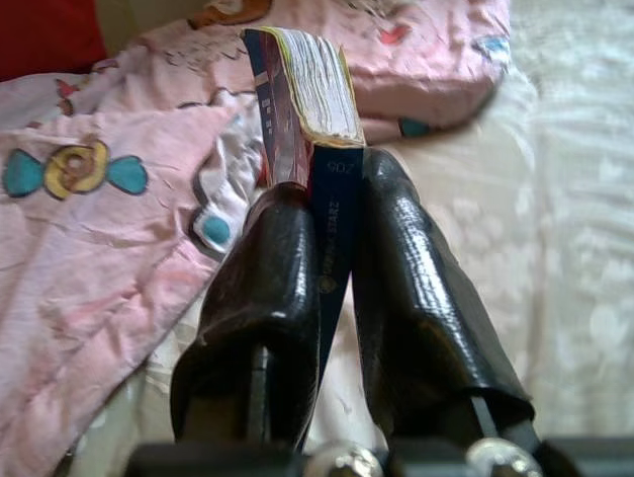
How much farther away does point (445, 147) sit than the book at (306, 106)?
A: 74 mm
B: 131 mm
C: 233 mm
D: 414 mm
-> D
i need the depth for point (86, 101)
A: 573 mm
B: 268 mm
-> A
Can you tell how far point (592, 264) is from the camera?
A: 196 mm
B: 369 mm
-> B
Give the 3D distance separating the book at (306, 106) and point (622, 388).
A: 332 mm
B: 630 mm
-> A
